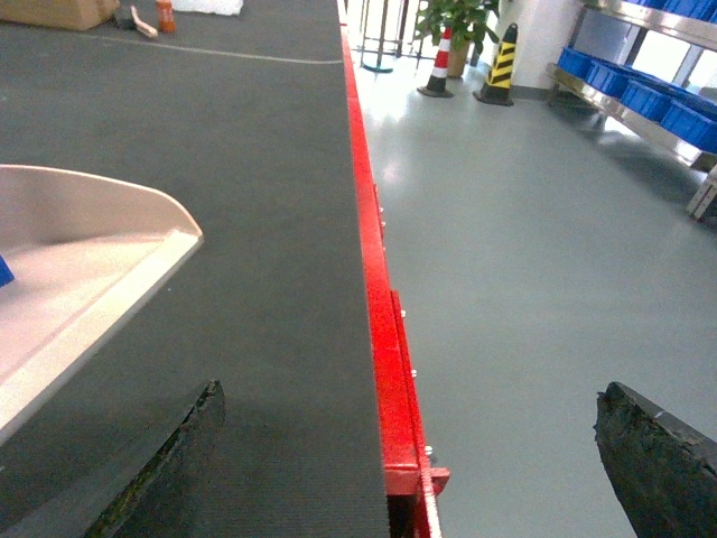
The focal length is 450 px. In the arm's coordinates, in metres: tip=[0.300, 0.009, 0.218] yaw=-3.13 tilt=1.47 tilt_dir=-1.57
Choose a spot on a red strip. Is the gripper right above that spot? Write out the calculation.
Red strip: at (382, 325)
Spot straight below the gripper: below the picture
Offset right in the picture ≈ 0.030 m
Offset up in the picture ≈ 0.297 m
Picture right, in the arm's axes = (cos(yaw), sin(yaw)) = (cos(-3.13), sin(-3.13)) = (-1.000, -0.012)
Picture up, in the arm's axes = (-sin(yaw), cos(yaw)) = (0.012, -1.000)
Move = offset right × picture right + offset up × picture up = 0.030 × (-1.000, -0.012) + 0.297 × (0.012, -1.000) = (-0.026, -0.297) m
Target = tip + move = (0.300, 0.009) + (-0.026, -0.297) = (0.274, -0.288) m
Length of the move = √((-0.026)² + (-0.297)²) = 0.298 m
Lined up (within 0.02 m)? 0.298 ≥ 0.02, so no
